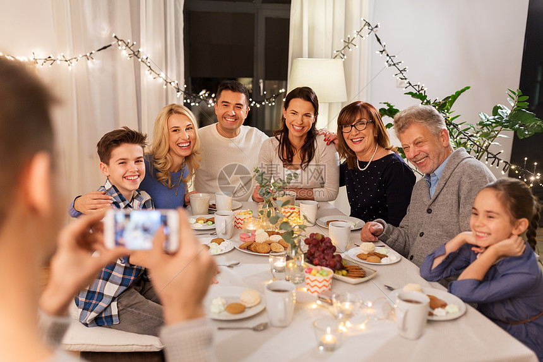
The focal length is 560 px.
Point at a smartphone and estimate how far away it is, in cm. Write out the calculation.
Pixel: (140, 229)
Opposite edges: (103, 229), (178, 228)
Apparent span = √((178 - 103)² + (229 - 228)²) = 75 px
Physical span ≈ 13.7 cm
Depth = focal length · physical span / apparent span = 560 · 13.7 / 75 = 102.3 cm
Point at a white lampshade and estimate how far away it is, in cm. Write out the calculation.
Pixel: (319, 78)
Opposite edges: (292, 67), (346, 88)
Apparent span = √((346 - 292)² + (88 - 67)²) = 58 px
Physical span ≈ 43.5 cm
Depth = focal length · physical span / apparent span = 560 · 43.5 / 58 = 420.0 cm
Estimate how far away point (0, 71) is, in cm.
90.1
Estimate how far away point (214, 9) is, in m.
4.63
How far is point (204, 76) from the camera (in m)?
4.75
